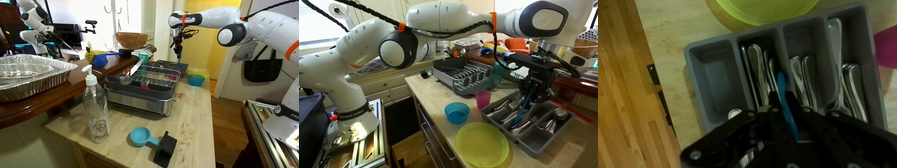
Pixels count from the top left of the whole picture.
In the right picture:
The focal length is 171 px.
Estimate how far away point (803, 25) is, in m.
0.248
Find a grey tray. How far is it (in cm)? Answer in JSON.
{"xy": [718, 81], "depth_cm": 27.5}
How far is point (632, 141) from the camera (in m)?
1.250
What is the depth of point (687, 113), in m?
0.288
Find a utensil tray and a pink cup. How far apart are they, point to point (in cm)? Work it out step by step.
Utensil tray: pixel (781, 32), depth: about 22.8 cm
Pink cup: pixel (888, 47), depth: about 23.1 cm
Gap across the image: about 14.6 cm
Depth gap = 23.1 - 22.8 = 0.3 cm
Distance = sqrt(gap across the image^2 + depth gap^2) = sqrt(14.6^2 + 0.3^2) = 14.6 cm
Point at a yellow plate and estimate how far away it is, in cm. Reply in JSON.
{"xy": [767, 10], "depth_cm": 26.7}
